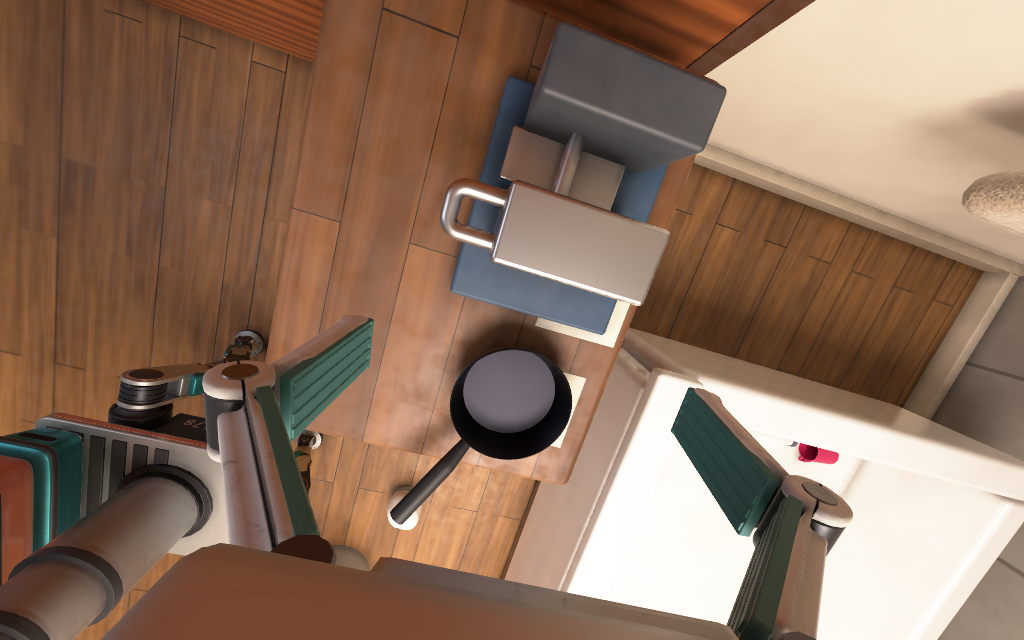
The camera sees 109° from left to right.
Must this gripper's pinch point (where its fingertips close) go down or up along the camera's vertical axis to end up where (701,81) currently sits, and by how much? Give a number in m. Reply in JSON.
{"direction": "up", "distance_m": 0.206}

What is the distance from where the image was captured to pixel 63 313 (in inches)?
49.11

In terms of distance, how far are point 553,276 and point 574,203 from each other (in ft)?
0.20

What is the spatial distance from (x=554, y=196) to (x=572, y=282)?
0.233ft

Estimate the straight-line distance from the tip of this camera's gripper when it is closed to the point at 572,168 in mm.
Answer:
249

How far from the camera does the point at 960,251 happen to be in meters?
1.34

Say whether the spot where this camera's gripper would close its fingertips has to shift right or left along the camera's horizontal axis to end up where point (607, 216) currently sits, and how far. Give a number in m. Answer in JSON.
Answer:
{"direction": "right", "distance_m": 0.070}

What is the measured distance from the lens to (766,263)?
1390 millimetres

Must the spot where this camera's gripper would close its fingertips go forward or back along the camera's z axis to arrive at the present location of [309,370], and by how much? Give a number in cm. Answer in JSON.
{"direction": "back", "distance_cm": 5.2}

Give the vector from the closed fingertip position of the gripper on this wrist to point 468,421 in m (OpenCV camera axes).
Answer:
(-0.064, 0.107, 0.311)

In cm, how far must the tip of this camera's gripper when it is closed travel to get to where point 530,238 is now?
15.8

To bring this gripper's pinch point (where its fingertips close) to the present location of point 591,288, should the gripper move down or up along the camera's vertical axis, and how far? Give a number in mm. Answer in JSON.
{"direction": "up", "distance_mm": 52}

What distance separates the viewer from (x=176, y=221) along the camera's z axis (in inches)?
47.36

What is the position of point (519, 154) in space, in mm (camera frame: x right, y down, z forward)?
(7, -163, 364)

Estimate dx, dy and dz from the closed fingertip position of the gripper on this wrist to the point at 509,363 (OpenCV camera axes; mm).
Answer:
(-10, 31, 308)

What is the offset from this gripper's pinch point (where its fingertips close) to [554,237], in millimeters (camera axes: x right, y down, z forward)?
(28, -93, 129)

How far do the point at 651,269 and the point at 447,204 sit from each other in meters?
0.19

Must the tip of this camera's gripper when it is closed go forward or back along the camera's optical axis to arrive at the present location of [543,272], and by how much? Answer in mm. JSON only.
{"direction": "forward", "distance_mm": 136}

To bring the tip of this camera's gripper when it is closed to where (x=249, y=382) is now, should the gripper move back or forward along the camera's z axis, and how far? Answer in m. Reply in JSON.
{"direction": "back", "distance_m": 0.068}

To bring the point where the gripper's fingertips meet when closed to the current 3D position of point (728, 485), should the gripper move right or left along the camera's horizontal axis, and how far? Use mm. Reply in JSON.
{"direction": "right", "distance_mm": 69}
